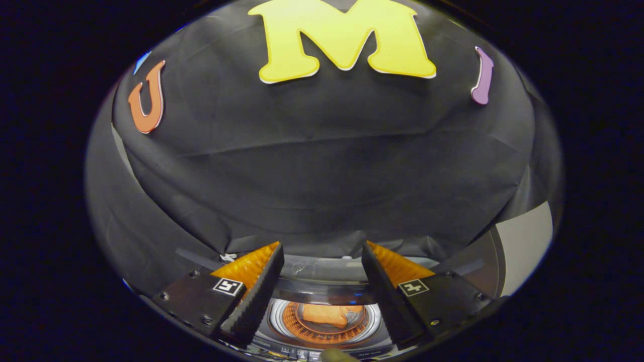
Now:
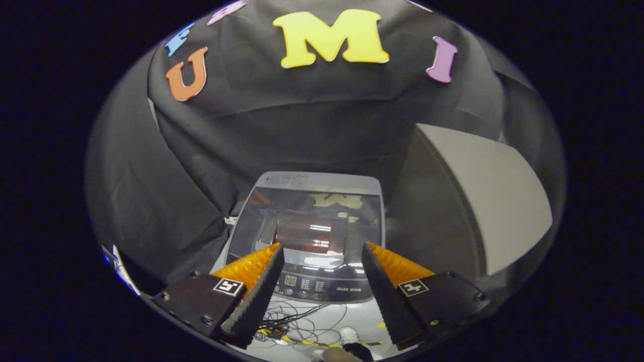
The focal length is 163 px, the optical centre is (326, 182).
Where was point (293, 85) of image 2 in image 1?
[282, 113]
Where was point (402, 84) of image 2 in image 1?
[440, 110]
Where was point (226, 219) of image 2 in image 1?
[223, 256]
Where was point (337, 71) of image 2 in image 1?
[356, 88]
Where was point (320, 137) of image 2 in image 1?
[326, 183]
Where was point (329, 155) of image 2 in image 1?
[338, 202]
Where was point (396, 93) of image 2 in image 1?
[432, 123]
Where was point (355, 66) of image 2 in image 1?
[385, 82]
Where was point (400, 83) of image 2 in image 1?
[438, 109]
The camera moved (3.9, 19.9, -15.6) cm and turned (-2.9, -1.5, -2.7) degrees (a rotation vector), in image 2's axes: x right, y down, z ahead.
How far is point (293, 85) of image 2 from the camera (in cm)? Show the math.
Match in image 1: (282, 113)
Lens distortion: too large to triangulate
Estimated depth ≈ 46.9 cm
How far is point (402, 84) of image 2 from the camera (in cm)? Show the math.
Match in image 1: (440, 110)
Lens distortion: too large to triangulate
Estimated depth ≈ 44.2 cm
